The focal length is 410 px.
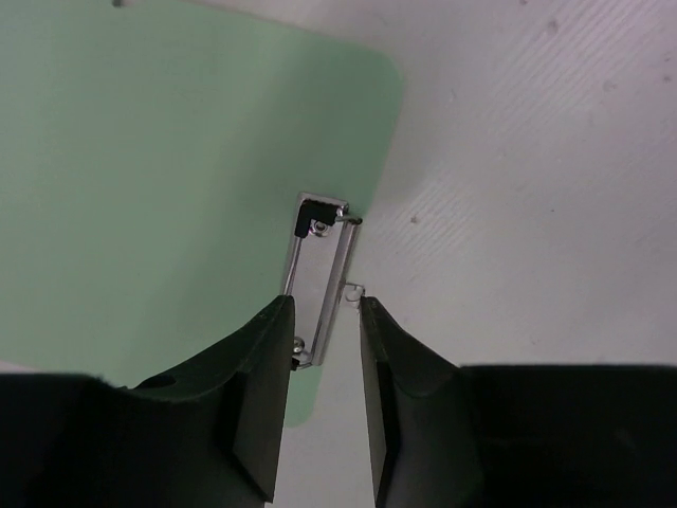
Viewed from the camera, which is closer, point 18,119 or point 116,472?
point 116,472

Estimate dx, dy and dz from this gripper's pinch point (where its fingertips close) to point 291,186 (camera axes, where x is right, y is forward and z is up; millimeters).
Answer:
(-15, 28, 47)

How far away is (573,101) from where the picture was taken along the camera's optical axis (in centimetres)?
14.9

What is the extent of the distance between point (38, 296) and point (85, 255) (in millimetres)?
48

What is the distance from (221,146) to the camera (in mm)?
170

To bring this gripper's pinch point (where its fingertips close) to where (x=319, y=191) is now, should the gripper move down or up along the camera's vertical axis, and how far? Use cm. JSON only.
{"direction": "up", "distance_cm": 4.5}

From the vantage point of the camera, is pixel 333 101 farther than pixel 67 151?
No

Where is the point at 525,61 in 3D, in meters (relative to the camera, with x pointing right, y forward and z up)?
(0.065, 0.144, 0.069)

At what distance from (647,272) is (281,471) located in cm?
26.1

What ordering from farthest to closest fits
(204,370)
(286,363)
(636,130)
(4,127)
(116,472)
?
(4,127)
(636,130)
(286,363)
(204,370)
(116,472)

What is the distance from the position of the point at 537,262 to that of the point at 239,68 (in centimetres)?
15.0

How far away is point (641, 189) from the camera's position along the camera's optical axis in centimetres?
16.4

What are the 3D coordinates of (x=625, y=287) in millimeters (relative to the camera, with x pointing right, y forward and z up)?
(132, 189, -13)

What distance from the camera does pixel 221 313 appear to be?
0.724ft

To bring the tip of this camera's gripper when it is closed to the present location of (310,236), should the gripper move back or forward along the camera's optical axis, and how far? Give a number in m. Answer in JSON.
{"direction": "forward", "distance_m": 0.039}

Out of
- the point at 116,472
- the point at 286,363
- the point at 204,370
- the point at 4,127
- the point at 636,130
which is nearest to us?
the point at 116,472

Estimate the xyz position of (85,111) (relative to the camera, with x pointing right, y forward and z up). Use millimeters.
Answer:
(-105, 167, 60)

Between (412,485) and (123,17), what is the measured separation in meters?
0.173

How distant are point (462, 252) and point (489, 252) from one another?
12 millimetres

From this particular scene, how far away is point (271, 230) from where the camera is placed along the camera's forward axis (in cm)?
19.0

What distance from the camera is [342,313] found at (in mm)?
213

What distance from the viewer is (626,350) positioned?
8.25 inches

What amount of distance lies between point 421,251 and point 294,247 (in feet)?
0.192

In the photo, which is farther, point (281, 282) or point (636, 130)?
point (281, 282)

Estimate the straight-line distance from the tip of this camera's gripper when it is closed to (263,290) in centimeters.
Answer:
6.8

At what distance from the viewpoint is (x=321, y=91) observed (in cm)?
15.5

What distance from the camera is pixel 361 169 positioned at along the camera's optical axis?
17.0 centimetres
